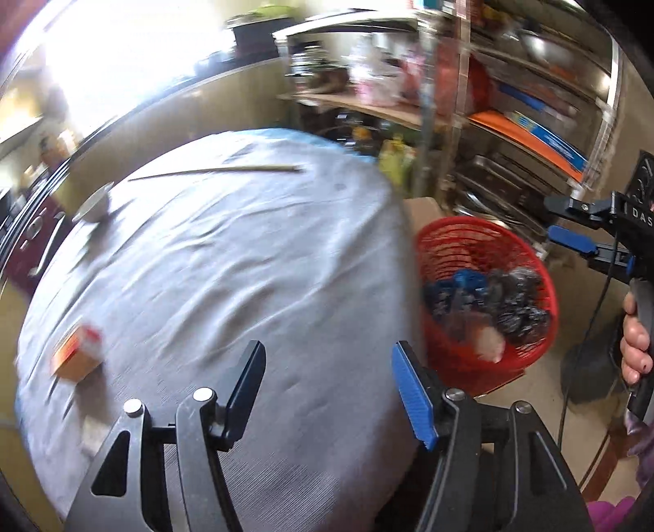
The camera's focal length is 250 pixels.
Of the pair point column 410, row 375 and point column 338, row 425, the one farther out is point column 338, row 425.
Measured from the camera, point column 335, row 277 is 0.233 meters away.
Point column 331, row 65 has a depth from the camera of 0.672 meters.
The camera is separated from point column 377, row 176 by 0.304 meters.
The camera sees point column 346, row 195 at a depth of 0.300 meters.
